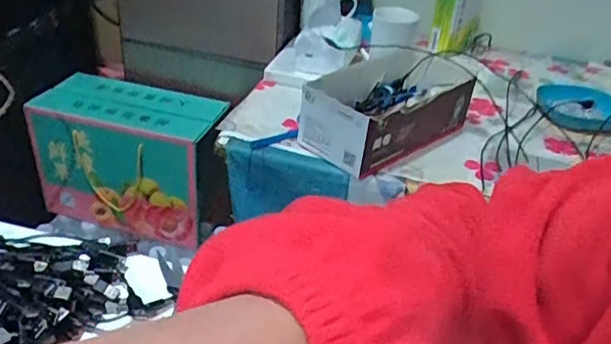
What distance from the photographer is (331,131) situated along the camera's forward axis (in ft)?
2.438

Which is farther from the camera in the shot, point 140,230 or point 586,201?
point 140,230

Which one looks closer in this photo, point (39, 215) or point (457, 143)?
point (457, 143)

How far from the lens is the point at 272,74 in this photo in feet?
3.050

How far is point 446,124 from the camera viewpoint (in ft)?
2.877

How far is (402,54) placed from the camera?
84.3 cm

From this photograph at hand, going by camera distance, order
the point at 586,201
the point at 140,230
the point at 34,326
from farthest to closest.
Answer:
1. the point at 140,230
2. the point at 34,326
3. the point at 586,201

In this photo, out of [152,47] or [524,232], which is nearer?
[524,232]

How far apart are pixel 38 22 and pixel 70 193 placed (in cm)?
30.9

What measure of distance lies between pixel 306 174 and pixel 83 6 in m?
0.570

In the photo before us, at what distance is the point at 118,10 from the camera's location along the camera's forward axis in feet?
3.320

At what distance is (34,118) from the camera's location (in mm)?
972

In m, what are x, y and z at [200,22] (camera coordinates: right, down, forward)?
(-0.177, -0.251, 0.942)

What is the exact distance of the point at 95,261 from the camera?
0.592 meters

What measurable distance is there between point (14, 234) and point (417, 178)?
50.5 centimetres

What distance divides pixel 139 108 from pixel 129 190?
0.149m

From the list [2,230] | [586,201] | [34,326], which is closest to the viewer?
[586,201]

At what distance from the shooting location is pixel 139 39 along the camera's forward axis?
1025 millimetres

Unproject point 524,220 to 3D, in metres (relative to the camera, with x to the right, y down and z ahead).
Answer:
(0.120, 0.026, 0.306)

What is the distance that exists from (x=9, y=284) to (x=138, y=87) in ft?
2.039

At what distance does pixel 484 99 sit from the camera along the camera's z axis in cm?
98.3

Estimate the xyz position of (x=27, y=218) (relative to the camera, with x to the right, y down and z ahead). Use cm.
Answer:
(-53.7, 8.9, 108.7)

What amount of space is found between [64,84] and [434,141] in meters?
0.680
